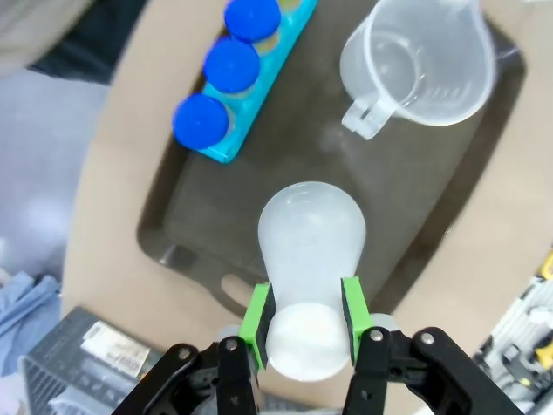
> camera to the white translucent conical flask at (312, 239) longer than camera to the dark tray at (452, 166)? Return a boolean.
false
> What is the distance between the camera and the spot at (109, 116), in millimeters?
about 293mm
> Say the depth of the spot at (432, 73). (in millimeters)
about 251mm
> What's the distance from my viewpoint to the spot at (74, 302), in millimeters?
about 370mm
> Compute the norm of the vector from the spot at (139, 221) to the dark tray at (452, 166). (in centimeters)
about 32.6cm
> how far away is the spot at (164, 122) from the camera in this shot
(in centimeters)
about 29.5cm
